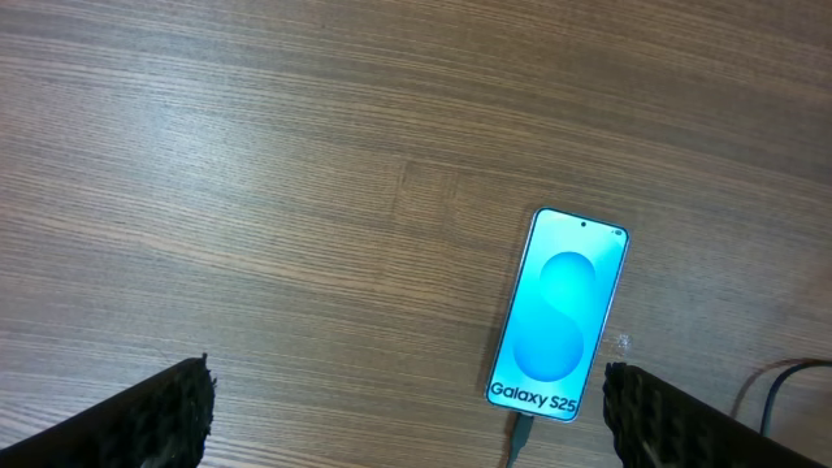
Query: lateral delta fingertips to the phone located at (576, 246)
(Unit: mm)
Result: About 113 millimetres right, I think.
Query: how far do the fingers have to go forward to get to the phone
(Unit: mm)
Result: Close to 193 millimetres.
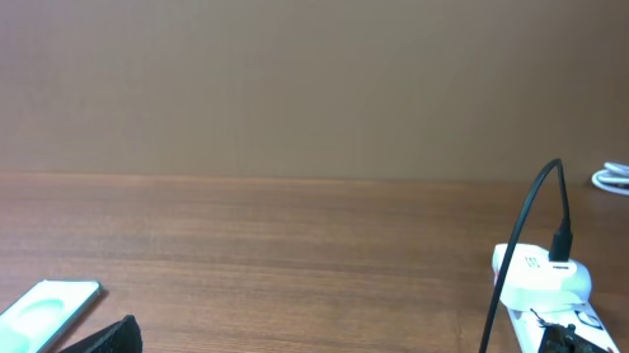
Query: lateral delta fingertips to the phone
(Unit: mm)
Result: About 274 millimetres left, I think.
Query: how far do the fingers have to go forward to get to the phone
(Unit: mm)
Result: Close to 182 millimetres.
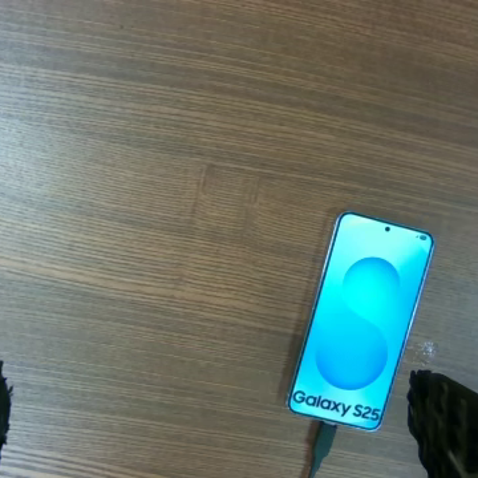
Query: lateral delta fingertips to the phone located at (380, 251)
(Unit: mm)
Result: About 113 millimetres right, I think.
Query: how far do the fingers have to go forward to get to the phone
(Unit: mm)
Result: Close to 193 millimetres.
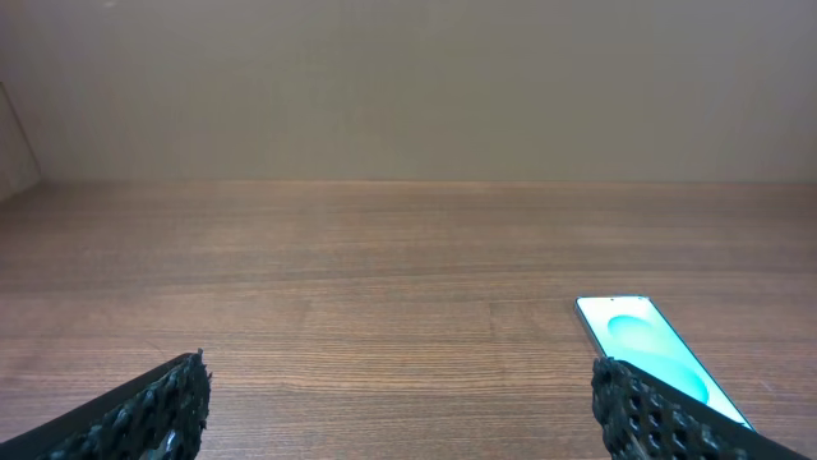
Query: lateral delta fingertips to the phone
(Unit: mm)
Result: About 185 millimetres right, I think.
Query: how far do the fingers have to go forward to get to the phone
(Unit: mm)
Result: Close to 195 millimetres.
